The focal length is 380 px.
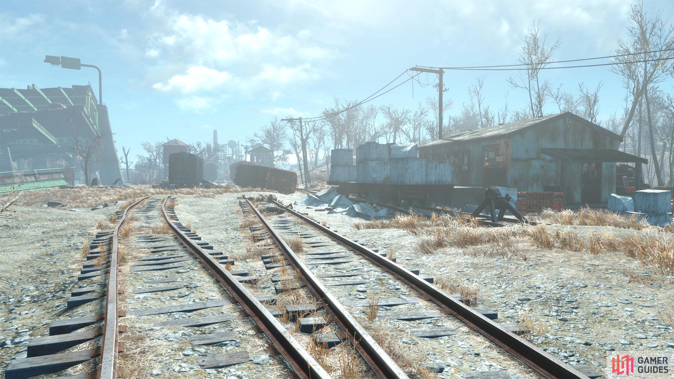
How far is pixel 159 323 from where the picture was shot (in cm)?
348

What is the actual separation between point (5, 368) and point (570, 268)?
6.41 meters

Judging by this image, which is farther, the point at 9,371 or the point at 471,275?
the point at 471,275

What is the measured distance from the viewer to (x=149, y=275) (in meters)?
5.35

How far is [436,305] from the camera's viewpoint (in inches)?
155

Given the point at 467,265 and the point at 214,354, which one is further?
the point at 467,265

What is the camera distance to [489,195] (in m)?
10.3

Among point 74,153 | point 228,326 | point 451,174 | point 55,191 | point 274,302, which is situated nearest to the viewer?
point 228,326

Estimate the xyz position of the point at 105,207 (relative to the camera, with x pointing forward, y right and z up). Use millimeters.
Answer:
(17016, -10497, -820)

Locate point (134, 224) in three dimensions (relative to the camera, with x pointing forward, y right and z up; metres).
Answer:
(10.75, -5.81, -1.00)

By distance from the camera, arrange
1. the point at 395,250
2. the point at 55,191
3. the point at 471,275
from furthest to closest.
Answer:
the point at 55,191 > the point at 395,250 > the point at 471,275

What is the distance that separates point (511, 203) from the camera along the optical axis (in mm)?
15695

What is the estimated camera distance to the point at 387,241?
325 inches

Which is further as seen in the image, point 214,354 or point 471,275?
point 471,275

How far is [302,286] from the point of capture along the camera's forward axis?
15.0 feet

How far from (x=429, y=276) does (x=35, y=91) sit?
300ft

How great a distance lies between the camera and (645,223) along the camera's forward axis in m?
9.62

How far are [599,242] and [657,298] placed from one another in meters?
2.55

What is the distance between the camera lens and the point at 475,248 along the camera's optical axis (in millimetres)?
6844

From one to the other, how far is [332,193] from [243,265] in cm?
1438

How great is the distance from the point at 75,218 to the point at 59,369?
36.8 feet

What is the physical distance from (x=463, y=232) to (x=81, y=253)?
7.34 meters

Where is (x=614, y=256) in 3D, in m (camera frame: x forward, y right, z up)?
(5.96, 4.41, -1.07)
